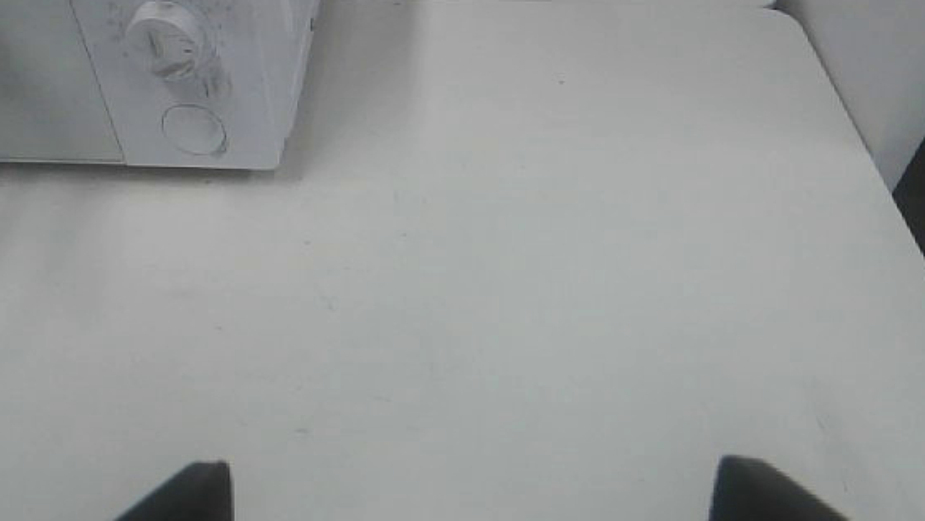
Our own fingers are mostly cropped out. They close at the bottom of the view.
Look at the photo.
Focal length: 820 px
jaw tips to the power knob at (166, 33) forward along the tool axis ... 13.6 inches.
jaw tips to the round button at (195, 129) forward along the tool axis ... 15.5 inches.
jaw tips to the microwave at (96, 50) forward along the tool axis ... 14.5 inches.
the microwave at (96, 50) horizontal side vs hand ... Left.
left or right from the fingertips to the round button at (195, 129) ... Left.
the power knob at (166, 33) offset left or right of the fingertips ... Left 5.8 inches.
